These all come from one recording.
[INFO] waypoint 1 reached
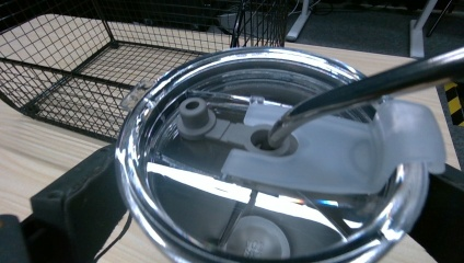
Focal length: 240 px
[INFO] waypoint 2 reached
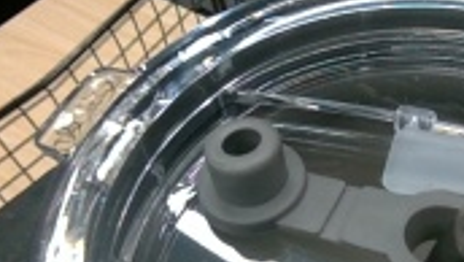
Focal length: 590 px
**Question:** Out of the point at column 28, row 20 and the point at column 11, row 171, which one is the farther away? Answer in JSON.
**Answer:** {"value": "point at column 28, row 20"}

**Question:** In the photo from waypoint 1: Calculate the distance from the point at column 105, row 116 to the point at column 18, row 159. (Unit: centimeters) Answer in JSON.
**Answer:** {"value_cm": 10.6}

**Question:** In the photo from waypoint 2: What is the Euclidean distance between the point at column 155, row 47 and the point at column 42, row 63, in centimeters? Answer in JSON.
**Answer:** {"value_cm": 9.1}

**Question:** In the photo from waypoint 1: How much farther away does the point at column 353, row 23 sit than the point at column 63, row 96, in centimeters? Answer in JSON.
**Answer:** {"value_cm": 136.5}

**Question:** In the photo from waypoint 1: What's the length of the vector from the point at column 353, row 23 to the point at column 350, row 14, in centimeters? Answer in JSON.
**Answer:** {"value_cm": 13.6}

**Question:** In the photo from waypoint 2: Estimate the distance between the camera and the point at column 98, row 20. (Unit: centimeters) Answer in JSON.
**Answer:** {"value_cm": 52.9}

